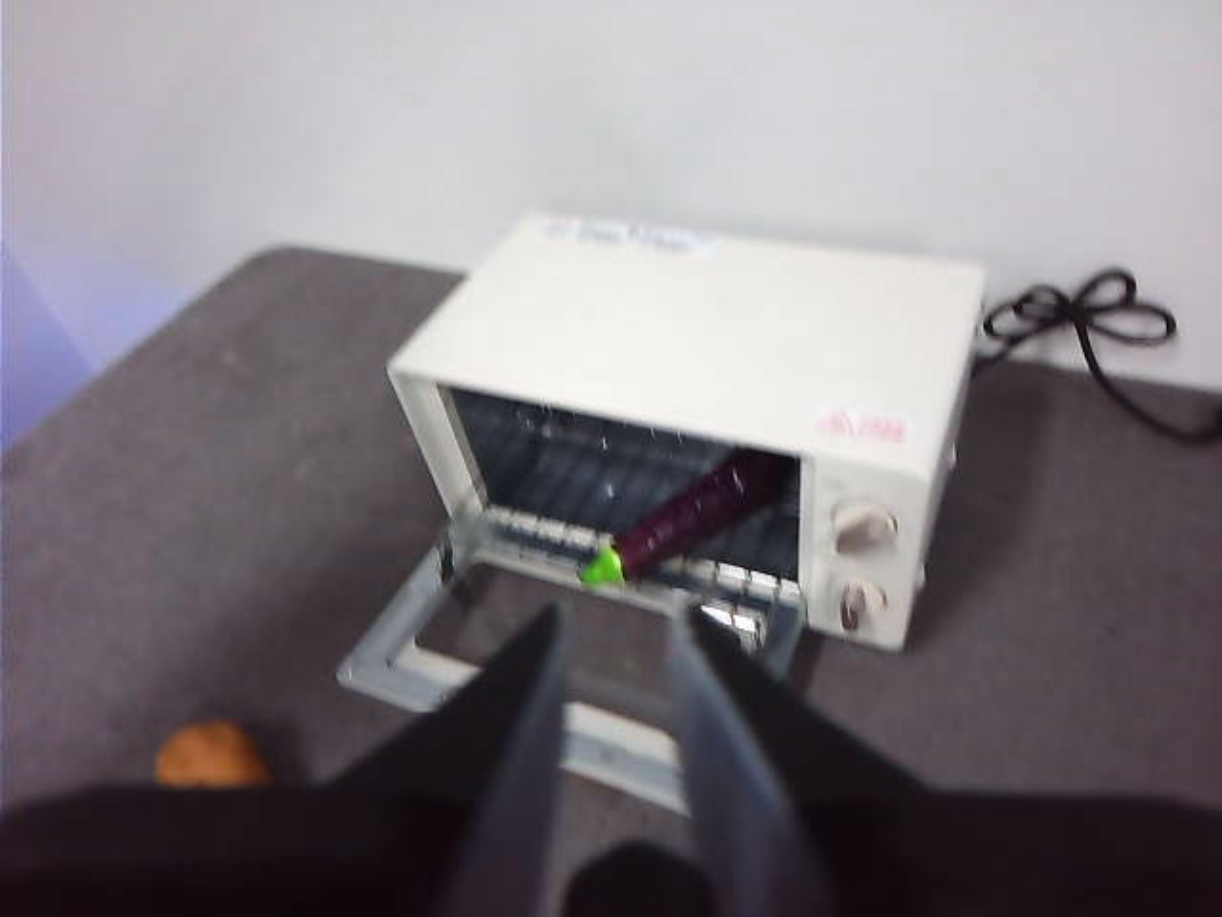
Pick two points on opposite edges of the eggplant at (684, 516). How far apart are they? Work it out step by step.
True size ≈ 3.3 cm
Opposite edges: (673, 499), (701, 540)
Apparent size = √((701 - 673)² + (540 - 499)²) = 50 px
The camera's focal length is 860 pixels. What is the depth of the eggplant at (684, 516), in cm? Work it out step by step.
Depth = focal length · true size / apparent size = 860 · 3.3 / 50 = 56.8 cm
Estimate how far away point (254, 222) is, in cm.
111.4
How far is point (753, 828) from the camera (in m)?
0.074
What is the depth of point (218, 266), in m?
1.216
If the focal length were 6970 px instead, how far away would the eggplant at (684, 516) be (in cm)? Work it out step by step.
Depth = focal length · true size / apparent size = 6970 · 3.3 / 50 = 460.0 cm
